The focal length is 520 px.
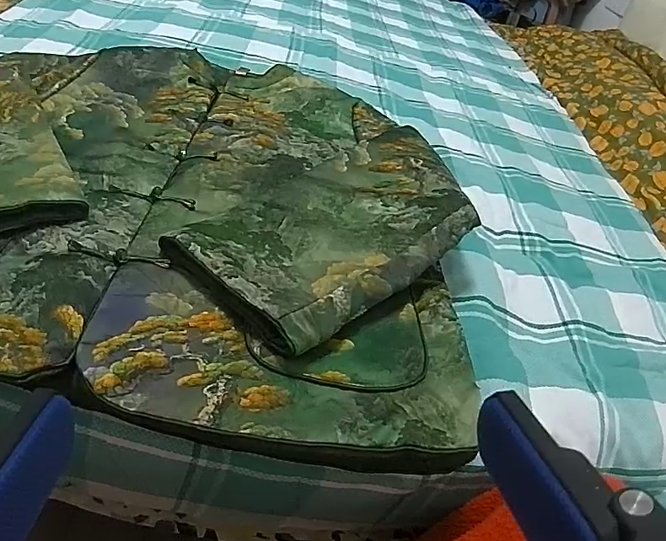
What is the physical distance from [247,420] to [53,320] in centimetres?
14.3

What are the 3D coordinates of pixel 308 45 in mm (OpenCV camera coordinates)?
(-39, -440, 954)

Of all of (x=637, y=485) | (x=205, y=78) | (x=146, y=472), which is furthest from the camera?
(x=205, y=78)

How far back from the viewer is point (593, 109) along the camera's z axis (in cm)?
110.5

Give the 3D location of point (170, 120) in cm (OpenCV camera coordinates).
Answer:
(-18.8, -17.5, 57.2)

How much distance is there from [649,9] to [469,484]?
1854 millimetres

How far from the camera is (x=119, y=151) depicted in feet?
1.61

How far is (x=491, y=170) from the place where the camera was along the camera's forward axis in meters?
0.75

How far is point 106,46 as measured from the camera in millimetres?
736

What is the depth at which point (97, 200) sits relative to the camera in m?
0.42

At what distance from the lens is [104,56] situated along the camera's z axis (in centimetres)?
62.7

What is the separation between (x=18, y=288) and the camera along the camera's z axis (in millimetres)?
318

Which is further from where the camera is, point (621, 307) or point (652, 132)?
point (652, 132)

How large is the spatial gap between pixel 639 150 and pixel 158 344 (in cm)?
104.8

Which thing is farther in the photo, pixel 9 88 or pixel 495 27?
pixel 495 27

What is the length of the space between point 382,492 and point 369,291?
150 millimetres

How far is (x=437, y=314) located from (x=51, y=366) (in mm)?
290

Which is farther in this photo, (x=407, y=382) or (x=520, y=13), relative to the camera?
(x=520, y=13)

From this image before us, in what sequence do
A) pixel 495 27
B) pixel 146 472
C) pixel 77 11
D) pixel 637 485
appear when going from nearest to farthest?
pixel 146 472 → pixel 637 485 → pixel 77 11 → pixel 495 27

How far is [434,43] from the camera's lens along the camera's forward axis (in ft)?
4.08

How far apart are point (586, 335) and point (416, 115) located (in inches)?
18.67

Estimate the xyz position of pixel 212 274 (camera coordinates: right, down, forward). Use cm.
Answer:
(-8.4, 0.3, 35.5)

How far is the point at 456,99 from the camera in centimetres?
95.8
